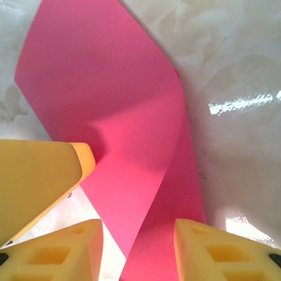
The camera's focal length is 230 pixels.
wrist-cam vertical offset from the gripper axis to the paper @ (103, 88) ... up 4.5 cm
the paper @ (103, 88) forward offset from the fingertips along the gripper's pointing direction ... 5.7 cm
required lateral move for the paper @ (103, 88) ... left
